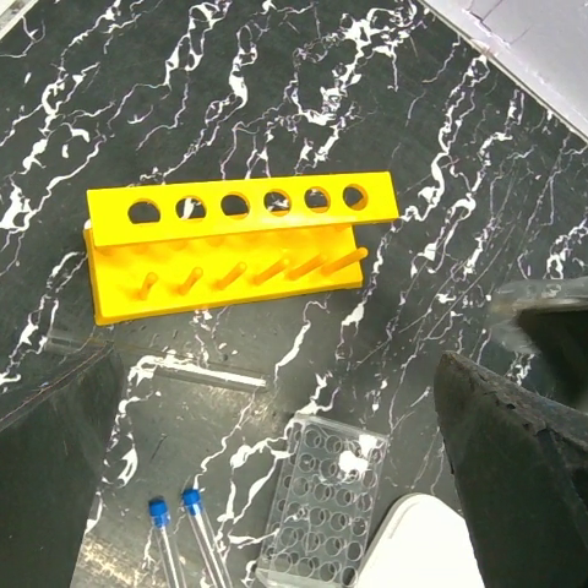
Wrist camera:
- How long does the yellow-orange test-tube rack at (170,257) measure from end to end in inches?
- approximately 9.5 inches
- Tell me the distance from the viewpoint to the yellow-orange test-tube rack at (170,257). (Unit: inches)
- approximately 17.0 inches
